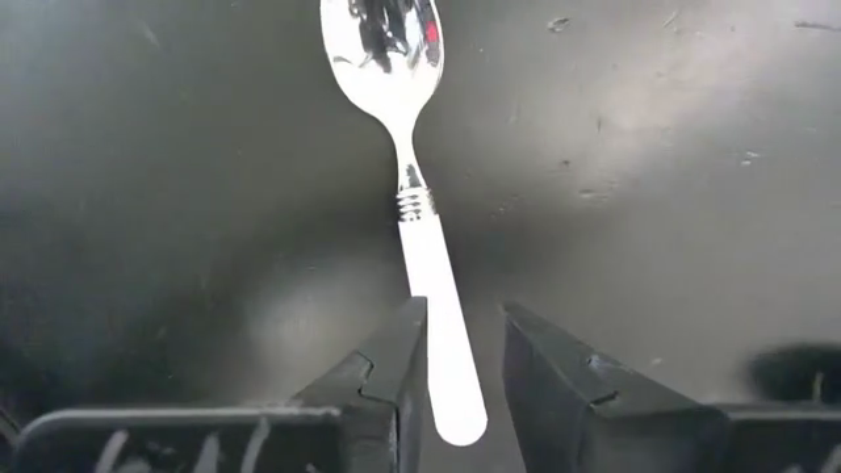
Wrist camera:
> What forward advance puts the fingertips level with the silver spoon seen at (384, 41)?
About 4.0 cm.
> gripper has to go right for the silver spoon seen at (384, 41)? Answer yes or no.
No.
